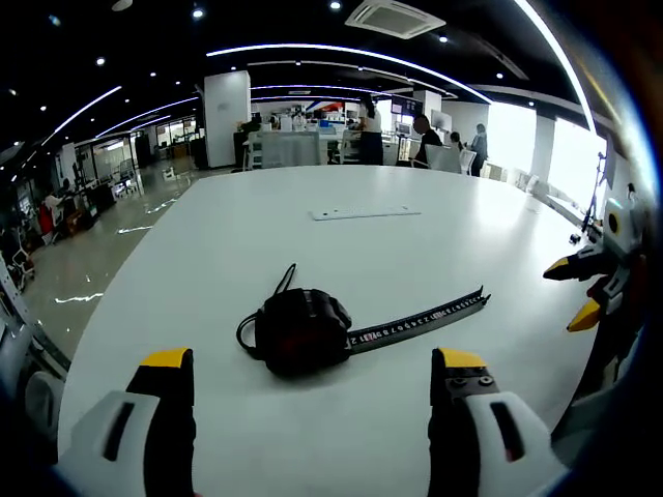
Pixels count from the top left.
the surface at [203, 338] distance from lens:
223 millimetres.
depth of the case at [303, 329]:
162 millimetres.
the surface at [370, 179] depth from viewpoint:
812 millimetres.
farthest of the surface at [490, 210] and the surface at [267, 412]:
The surface at [490, 210].
est. distance the surface at [267, 412] to the case at [303, 329]:
96 millimetres.
the surface at [346, 320] z distance from camera:
190 millimetres.
